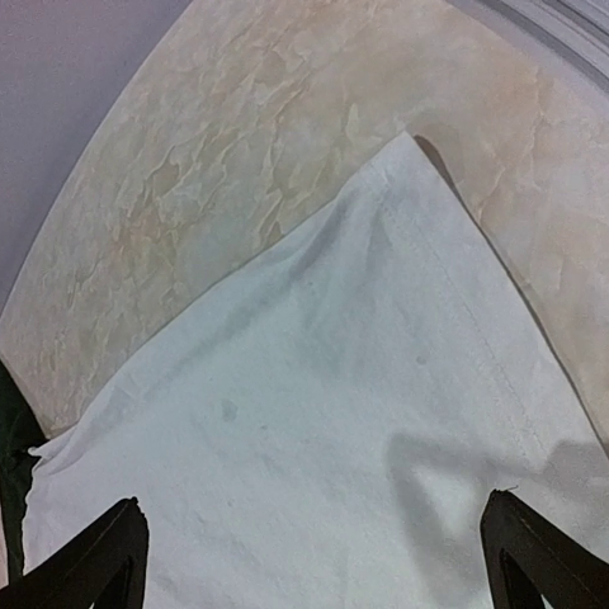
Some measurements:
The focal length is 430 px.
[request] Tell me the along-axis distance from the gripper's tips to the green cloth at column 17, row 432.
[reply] 19.3 centimetres
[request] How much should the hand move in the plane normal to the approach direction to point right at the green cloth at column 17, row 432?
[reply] 28.0 centimetres to the left, 16.6 centimetres down
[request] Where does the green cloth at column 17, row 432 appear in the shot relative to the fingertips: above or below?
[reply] above
